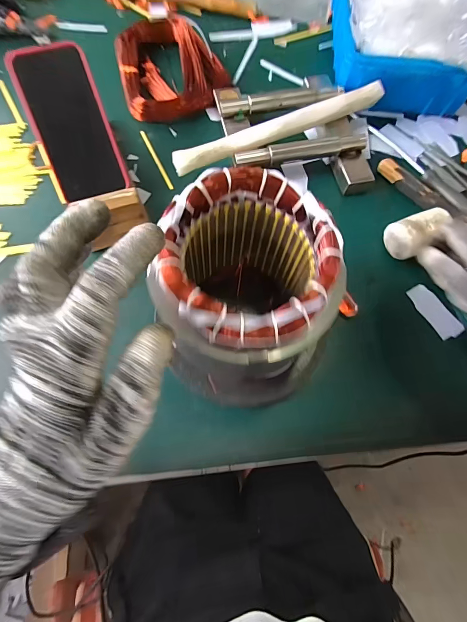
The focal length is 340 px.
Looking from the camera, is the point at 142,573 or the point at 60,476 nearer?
the point at 60,476

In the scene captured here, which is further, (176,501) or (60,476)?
(176,501)

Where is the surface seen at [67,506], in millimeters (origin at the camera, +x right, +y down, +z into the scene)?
(-75, 89, 155)

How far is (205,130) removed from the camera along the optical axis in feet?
1.620

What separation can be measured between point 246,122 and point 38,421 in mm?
460

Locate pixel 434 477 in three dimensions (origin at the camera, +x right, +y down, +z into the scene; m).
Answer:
(0.570, 0.474, 0.956)

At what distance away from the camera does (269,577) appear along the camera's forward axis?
1.370 feet

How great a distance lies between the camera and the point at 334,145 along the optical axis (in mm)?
438

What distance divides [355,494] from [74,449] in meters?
1.033

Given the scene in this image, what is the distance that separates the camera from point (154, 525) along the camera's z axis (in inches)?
19.21

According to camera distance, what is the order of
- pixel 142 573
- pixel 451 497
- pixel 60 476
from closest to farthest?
pixel 60 476 < pixel 142 573 < pixel 451 497

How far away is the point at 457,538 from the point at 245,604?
898 mm

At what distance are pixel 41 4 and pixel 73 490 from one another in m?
0.770

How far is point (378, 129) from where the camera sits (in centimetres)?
50.4

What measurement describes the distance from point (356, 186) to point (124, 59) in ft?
1.294

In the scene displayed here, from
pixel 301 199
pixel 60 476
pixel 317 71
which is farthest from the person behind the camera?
pixel 317 71

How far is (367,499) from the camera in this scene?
3.150 feet

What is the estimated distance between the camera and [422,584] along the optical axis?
37.51 inches

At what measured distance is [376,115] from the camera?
0.508m

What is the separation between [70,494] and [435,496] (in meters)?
1.127

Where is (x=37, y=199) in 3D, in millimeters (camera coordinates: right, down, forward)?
(-261, -148, 453)

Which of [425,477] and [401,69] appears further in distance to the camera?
[425,477]

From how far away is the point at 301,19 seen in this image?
1.875 ft
